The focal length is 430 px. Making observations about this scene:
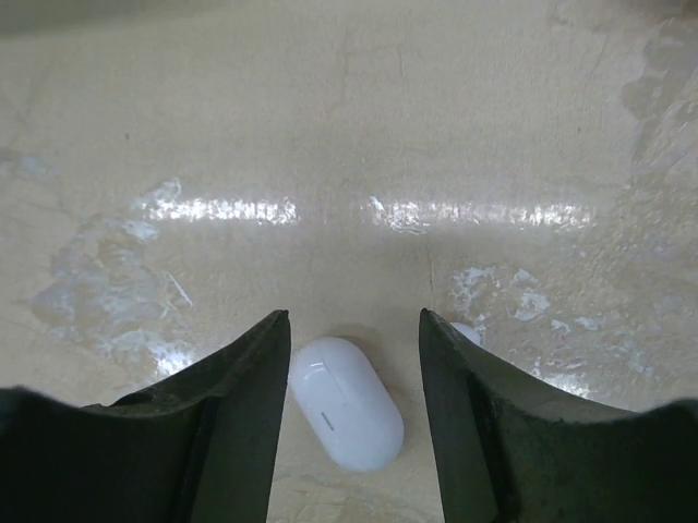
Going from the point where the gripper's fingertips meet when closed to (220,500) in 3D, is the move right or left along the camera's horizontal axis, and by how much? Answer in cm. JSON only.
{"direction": "left", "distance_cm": 2.3}

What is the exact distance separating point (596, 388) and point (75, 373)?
0.900 feet

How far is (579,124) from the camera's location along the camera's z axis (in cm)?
19.6

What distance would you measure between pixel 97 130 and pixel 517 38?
0.221 metres

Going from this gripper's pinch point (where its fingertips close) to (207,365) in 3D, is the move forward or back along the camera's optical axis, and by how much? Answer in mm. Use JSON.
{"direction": "back", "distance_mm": 55}

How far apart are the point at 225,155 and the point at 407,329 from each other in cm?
12.9

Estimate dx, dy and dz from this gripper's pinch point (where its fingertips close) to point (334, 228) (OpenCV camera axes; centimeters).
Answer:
(-1.0, -3.8, 6.5)

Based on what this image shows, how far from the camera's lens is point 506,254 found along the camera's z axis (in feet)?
0.668

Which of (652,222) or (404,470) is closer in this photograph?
(652,222)

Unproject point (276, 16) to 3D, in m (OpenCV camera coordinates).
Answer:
(-0.041, -0.127, 0.214)

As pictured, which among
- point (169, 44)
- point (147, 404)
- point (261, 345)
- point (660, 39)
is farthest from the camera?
point (169, 44)

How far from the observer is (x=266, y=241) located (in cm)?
22.0

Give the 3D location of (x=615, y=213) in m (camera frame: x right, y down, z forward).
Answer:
(0.119, -0.025, 0.196)

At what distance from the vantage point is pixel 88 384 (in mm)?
238

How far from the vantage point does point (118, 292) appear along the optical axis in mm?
233

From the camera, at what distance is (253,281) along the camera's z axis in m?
0.222

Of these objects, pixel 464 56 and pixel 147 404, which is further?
pixel 464 56

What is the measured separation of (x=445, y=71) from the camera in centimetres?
20.4

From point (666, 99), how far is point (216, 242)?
8.83 inches

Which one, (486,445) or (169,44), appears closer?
(486,445)

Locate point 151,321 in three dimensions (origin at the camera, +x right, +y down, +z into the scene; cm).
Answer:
(-11.2, 2.9, 23.1)

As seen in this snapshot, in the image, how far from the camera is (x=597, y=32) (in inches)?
7.62

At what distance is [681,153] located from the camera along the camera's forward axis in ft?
0.626

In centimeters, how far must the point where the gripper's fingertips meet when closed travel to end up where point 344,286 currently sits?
6.7

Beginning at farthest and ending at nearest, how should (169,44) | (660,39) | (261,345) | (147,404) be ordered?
(169,44) → (660,39) → (261,345) → (147,404)

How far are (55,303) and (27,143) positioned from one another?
0.298 feet

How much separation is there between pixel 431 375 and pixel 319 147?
136 millimetres
